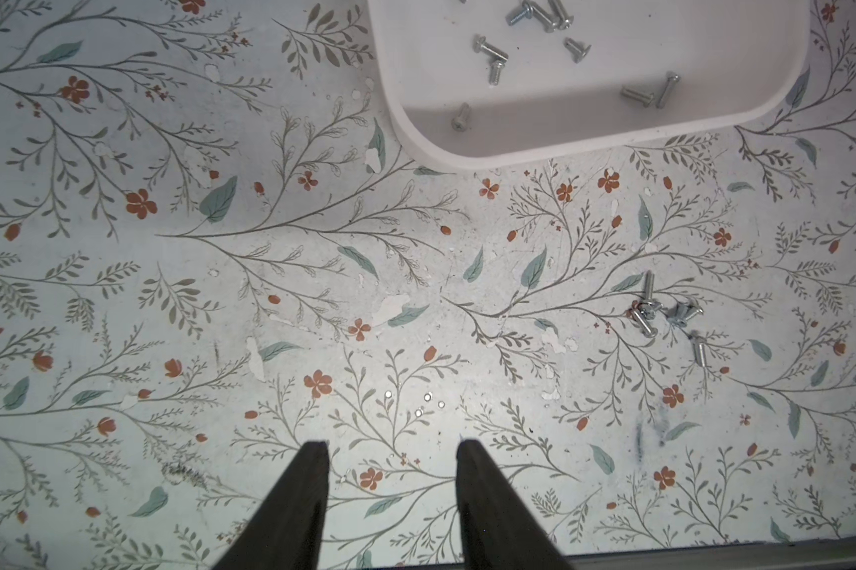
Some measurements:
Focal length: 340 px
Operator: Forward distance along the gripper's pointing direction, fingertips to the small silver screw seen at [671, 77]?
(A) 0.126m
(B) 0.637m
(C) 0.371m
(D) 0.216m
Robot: D
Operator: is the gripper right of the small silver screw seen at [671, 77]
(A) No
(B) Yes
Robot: A
